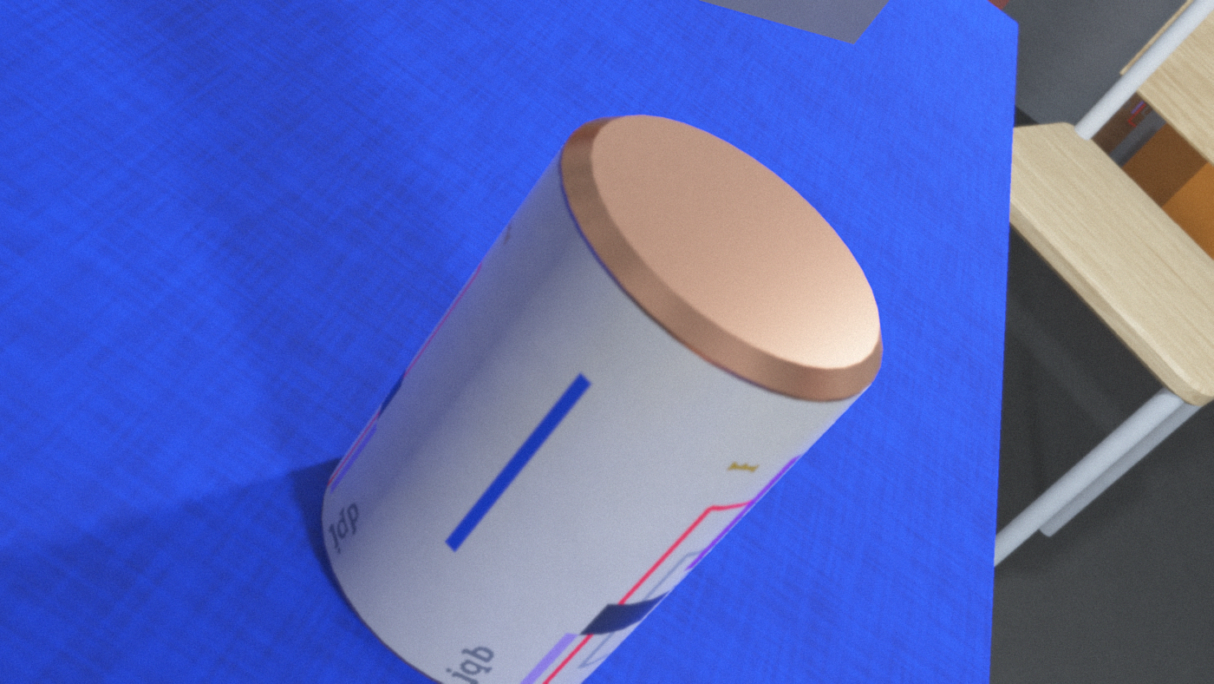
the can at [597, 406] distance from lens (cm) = 26.6
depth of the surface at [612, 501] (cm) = 27.6
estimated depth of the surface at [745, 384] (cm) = 25.8
